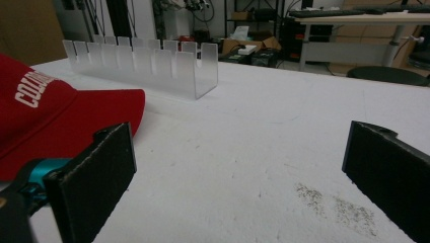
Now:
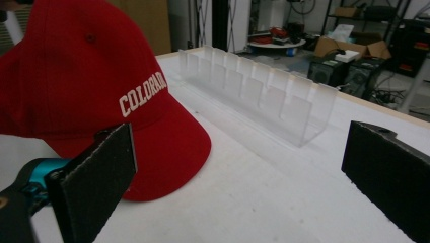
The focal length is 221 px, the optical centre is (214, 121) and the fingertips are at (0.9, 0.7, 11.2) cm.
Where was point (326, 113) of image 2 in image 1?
[214, 73]
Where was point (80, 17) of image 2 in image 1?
out of view
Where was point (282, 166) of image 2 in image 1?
[180, 115]
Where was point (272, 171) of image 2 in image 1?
[170, 120]
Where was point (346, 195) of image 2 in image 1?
[236, 122]
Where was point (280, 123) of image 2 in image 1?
[175, 85]
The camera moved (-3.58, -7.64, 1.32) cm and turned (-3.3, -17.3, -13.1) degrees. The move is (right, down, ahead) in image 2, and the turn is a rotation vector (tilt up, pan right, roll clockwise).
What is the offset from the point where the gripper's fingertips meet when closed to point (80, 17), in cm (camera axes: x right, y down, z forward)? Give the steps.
In image 1: out of view, so can't triangulate
Depth by eye ≈ 18.4 cm
Right of the camera = (x − centre x) × depth / focal length = (80 − 214) × 18.4 / 221 = -11.2 cm
Down from the camera = (y − centre y) × depth / focal length = (17 − 121) × 18.4 / 221 = -8.7 cm
Offset = (right, down, depth) − fingertips = (-11.2, -8.7, 18.4) − (0.9, 0.7, 11.2) = (-12.1, -9.4, 7.2) cm
Between the fingers? no
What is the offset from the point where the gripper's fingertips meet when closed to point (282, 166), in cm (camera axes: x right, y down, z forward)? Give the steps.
In image 1: (180, 115)
Lens distortion: small
Without the rotation = (180, 115) rotated by (3.3, 17.3, 13.1) degrees = (250, 102)
Parallax in y = 102 − 166 = -64 px
Pixels from centre = 102 − 121 = -19 px
Depth = (focal length × move down − pixels from centre × move ahead) / parallax = (221 × (-7.64) − (-19) × 1.32) / (-64) = (-1688.44 − (-25.08)) / (-64) = -1663.36 / (-64) = 26.0 cm
Right of the camera = (x − centre x) × depth / focal length = (282 − 214) × 26.0 / 221 = 8.0 cm
Down from the camera = (y − centre y) × depth / focal length = (166 − 121) × 26.0 / 221 = 5.3 cm
Offset = (right, down, depth) − fingertips = (8.0, 5.3, 26.0) − (0.9, 0.7, 11.2) = (7.1, 4.6, 14.8) cm
Between the fingers? no
